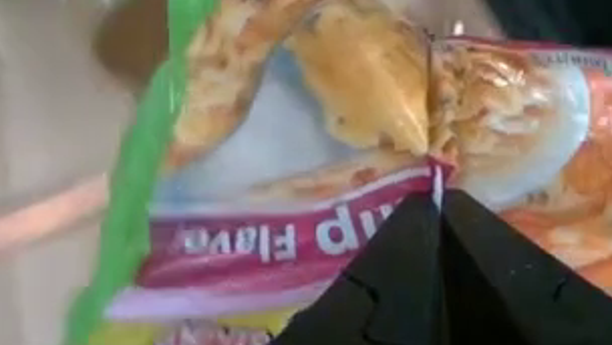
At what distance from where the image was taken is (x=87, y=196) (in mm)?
235

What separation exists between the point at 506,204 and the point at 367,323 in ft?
0.283

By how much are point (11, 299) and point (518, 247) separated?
184mm

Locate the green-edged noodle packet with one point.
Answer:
[419, 174]

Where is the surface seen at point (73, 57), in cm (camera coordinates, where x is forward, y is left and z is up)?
(26.4, 9.0, 4.6)

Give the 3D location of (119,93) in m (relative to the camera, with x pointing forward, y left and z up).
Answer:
(0.255, 0.070, 0.030)

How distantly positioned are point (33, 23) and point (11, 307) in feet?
0.385

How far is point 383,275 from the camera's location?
0.074 m

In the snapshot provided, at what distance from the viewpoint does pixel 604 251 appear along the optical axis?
143mm

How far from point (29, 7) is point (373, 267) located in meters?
0.247

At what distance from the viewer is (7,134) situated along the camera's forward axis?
0.813 feet

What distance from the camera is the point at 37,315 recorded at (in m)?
0.216

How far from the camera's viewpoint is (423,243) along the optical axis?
0.273 ft

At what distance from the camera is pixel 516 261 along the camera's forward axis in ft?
0.251

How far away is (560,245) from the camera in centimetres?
14.1

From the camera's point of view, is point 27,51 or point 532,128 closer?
point 532,128
